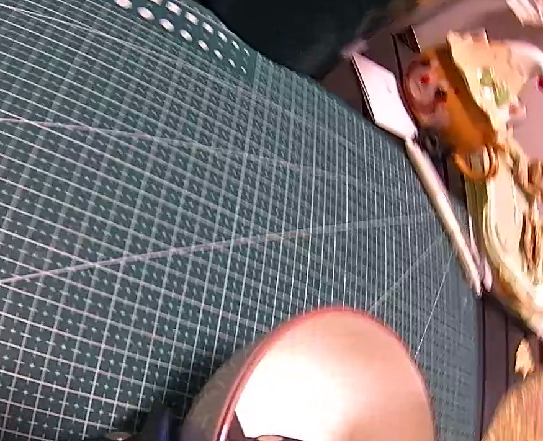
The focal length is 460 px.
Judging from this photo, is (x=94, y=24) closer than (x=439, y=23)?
Yes

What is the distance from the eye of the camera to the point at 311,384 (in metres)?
0.157

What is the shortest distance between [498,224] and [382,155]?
167 millimetres

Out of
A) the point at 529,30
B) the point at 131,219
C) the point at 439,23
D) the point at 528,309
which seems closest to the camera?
the point at 131,219

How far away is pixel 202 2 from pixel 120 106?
12.0 centimetres

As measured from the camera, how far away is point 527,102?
131.7 centimetres

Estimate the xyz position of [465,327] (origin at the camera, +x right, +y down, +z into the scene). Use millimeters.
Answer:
(164, 81, 351)

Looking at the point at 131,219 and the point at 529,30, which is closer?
the point at 131,219

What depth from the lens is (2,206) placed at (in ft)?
0.493

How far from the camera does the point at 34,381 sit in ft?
0.448

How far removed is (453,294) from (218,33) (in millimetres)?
261

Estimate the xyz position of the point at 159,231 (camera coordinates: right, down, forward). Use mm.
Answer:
(-48, 4, 193)

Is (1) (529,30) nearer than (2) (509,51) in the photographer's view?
No

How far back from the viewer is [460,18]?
1.597 metres

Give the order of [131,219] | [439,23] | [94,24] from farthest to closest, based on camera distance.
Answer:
[439,23] > [94,24] > [131,219]

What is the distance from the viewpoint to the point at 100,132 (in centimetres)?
19.0

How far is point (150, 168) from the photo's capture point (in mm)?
201

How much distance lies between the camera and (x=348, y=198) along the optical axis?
29.4 cm

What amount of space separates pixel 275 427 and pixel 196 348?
53 mm

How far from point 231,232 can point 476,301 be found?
0.886 ft

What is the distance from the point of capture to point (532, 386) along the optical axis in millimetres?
122

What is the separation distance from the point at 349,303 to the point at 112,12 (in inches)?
8.21

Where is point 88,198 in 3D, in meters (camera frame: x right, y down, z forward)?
(-0.073, -0.011, 0.176)
